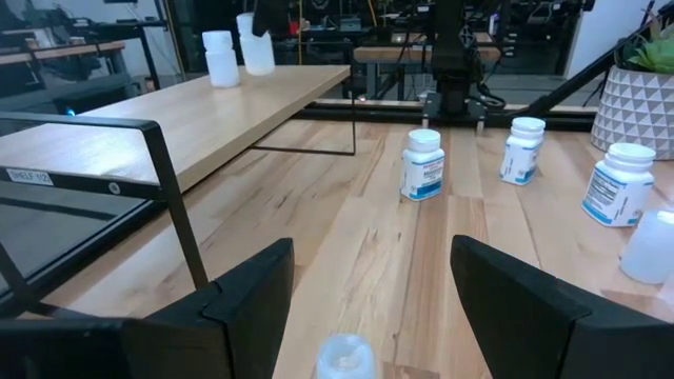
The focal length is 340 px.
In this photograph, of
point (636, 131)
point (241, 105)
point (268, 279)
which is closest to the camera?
point (268, 279)

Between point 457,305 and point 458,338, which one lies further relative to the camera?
point 457,305

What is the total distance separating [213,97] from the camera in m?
0.367

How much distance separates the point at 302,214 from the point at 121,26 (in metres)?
3.632

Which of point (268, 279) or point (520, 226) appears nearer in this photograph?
point (268, 279)

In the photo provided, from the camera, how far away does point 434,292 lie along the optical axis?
0.305 meters

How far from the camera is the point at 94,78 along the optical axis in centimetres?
297.6

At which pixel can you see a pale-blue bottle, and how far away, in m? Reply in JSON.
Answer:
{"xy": [345, 358], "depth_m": 0.186}

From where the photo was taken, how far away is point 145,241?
389mm

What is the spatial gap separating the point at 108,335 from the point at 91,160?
23.0cm

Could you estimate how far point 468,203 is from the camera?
0.435 meters

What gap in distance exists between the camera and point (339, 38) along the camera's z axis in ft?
10.758

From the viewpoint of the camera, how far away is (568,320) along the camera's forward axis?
58mm

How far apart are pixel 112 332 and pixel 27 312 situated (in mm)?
378

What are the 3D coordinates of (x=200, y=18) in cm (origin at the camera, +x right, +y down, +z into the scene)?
(-141.8, -177.2, 343.7)

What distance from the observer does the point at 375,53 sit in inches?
74.86

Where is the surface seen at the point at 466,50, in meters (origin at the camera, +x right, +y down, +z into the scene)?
(0.226, -0.257, 0.611)

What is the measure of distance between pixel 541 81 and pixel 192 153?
407.3 cm
